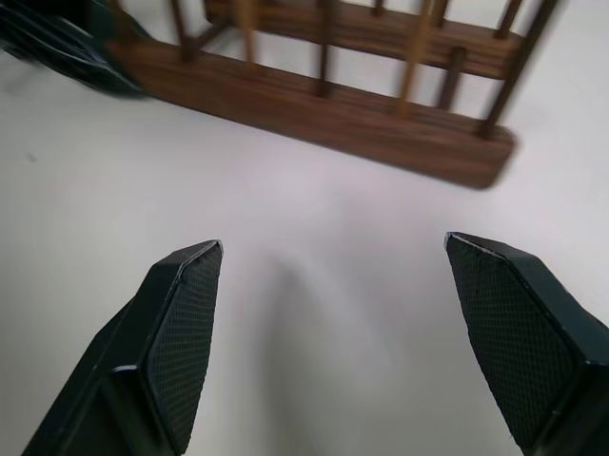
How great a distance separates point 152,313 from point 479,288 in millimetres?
69

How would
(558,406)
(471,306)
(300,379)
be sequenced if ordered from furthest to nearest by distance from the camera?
(300,379)
(471,306)
(558,406)

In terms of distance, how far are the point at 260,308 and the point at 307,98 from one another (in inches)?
4.34

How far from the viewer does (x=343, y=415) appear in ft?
0.41

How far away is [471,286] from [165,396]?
0.229ft

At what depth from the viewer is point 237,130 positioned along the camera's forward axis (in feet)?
0.72

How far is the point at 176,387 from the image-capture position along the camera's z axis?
6.8cm

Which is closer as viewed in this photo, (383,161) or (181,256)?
(181,256)

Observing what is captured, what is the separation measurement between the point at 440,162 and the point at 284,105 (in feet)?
0.28

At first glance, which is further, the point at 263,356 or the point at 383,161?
the point at 383,161

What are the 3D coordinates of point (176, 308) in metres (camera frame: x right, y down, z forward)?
(-0.022, 0.015, 0.069)

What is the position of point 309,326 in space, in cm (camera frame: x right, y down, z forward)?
(0.4, 3.8, 14.5)

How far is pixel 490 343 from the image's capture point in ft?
0.26

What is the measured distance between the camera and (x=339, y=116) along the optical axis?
7.50 inches

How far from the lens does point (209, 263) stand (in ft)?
0.30

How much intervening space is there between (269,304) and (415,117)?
0.11 meters

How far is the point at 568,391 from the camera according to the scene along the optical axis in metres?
0.06

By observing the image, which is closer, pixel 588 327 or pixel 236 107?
pixel 588 327

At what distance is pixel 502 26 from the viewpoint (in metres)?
0.23

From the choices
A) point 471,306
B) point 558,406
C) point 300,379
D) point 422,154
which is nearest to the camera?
point 558,406

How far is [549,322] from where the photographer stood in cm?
6.2

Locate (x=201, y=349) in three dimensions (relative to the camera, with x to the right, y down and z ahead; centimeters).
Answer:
(-2.1, 2.6, 8.2)

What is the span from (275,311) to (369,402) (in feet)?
0.16
